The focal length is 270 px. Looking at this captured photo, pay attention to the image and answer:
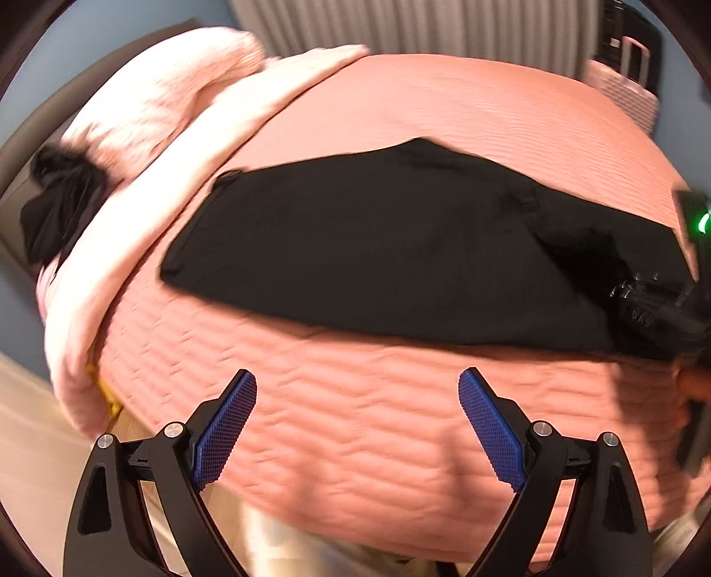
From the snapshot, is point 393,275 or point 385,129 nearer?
point 393,275

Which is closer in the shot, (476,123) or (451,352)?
(451,352)

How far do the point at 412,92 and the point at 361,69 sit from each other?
0.371 meters

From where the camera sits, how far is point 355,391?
0.197 m

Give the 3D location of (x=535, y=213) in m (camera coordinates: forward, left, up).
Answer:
(0.252, -0.201, 0.095)

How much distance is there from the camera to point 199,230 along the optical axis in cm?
31.5

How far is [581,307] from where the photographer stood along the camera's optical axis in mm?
189

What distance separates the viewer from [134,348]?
0.818 feet

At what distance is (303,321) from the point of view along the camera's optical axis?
22.8cm

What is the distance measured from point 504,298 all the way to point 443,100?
0.489m

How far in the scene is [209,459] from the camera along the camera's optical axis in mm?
63

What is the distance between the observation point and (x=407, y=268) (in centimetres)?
23.8

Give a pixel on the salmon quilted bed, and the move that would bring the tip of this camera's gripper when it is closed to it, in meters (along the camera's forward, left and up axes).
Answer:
(378, 426), offset (0.051, -0.015, -0.058)

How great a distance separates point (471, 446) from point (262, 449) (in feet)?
0.516

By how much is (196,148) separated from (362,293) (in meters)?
0.493

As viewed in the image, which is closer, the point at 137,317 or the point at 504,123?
the point at 137,317

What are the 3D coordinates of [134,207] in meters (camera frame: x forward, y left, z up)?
(0.351, 0.401, 0.162)

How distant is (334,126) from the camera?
43.1 centimetres
